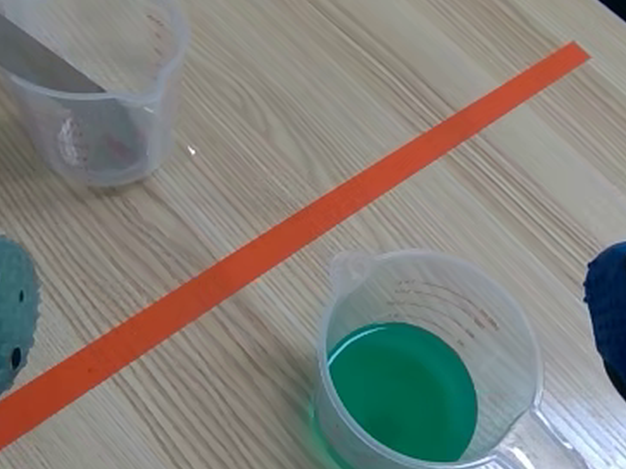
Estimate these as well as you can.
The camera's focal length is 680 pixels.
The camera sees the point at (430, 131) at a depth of 17 in.
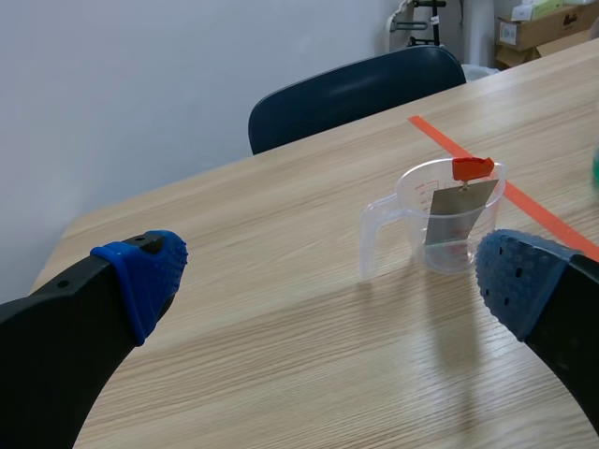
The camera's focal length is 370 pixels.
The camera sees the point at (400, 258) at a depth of 16 in.
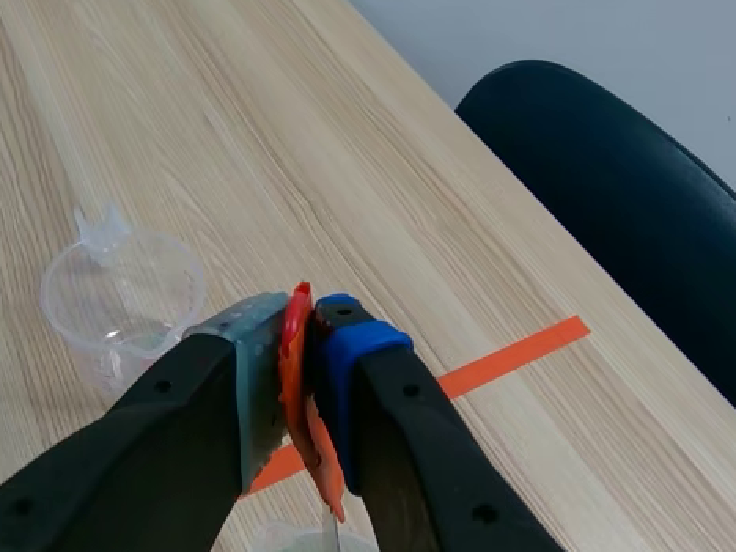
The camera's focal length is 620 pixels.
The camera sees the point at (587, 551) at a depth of 16 in.
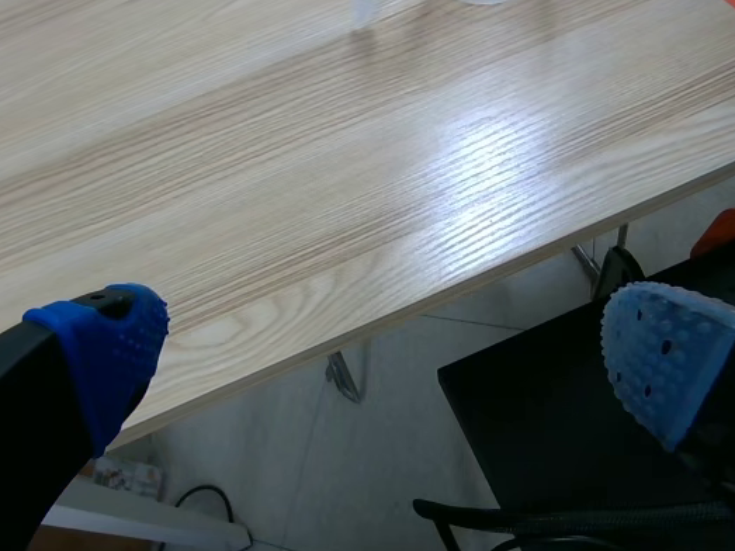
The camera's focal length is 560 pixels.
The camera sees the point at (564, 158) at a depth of 12 in.
